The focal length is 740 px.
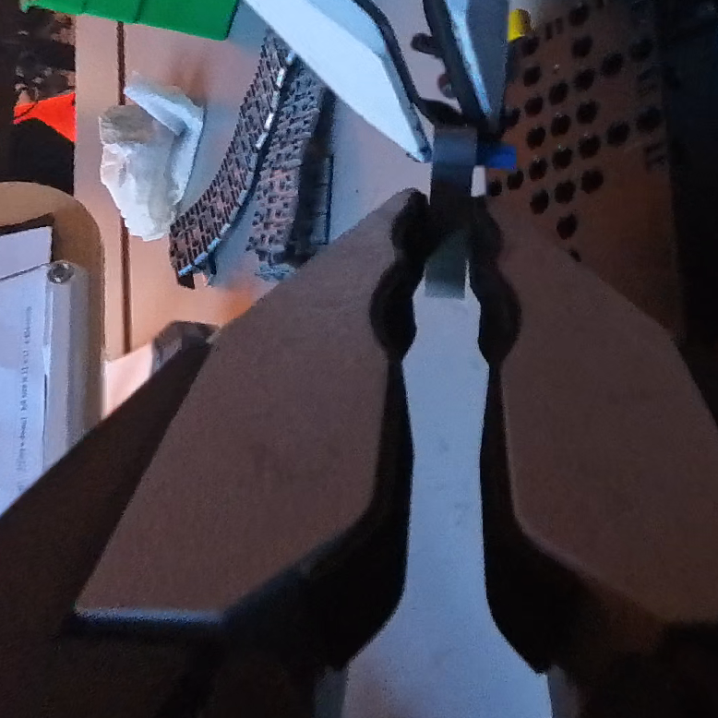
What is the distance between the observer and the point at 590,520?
0.073 metres

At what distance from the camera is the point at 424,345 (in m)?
0.247

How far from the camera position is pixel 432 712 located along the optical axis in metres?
0.236

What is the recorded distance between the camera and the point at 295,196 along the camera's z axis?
0.297m

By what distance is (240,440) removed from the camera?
85 millimetres
